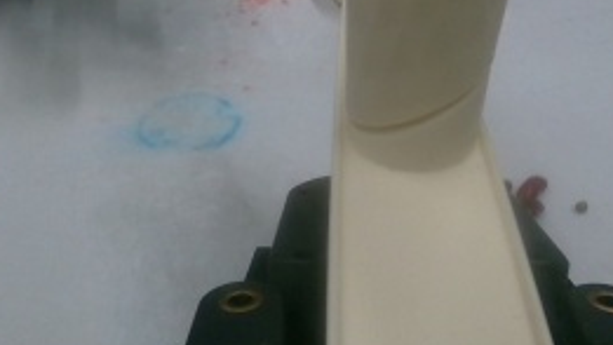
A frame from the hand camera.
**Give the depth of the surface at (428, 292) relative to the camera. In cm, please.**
7.5 cm.

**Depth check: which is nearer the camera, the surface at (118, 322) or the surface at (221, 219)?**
The surface at (118, 322).

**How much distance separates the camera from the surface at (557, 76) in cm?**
26.6 cm.

